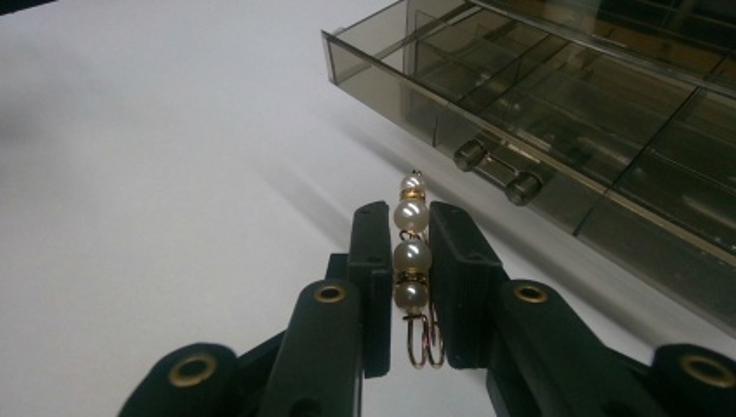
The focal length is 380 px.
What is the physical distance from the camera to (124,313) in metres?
0.201

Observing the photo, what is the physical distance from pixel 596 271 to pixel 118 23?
51.1cm

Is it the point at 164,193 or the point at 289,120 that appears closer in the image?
the point at 164,193

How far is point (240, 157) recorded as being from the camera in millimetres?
275

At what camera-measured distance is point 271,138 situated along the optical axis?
0.946 feet

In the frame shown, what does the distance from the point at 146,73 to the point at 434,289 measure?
370 millimetres

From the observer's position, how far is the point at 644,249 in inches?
4.92

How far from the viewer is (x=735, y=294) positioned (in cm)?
11.1

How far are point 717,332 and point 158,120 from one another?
388 millimetres

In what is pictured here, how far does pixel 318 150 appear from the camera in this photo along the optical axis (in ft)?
0.912

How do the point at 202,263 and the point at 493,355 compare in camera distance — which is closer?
the point at 493,355

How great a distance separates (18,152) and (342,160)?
0.808 ft

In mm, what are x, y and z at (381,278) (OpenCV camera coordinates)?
(3, 13, 72)

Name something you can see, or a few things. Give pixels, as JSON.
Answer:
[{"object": "smoky clear drawer box", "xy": [563, 96]}]

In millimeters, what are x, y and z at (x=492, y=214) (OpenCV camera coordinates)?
(78, 4, 238)

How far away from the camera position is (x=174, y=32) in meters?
0.398

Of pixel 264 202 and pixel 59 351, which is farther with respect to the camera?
pixel 264 202

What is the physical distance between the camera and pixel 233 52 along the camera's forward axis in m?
0.368
